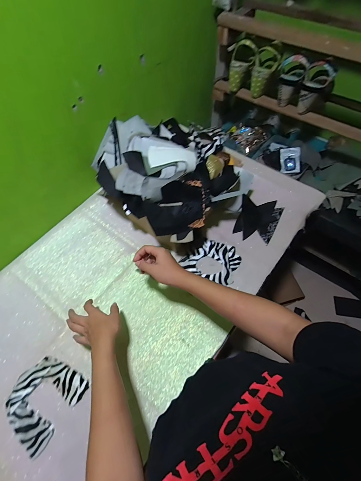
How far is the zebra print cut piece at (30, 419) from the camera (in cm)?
51.4
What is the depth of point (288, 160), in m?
0.919
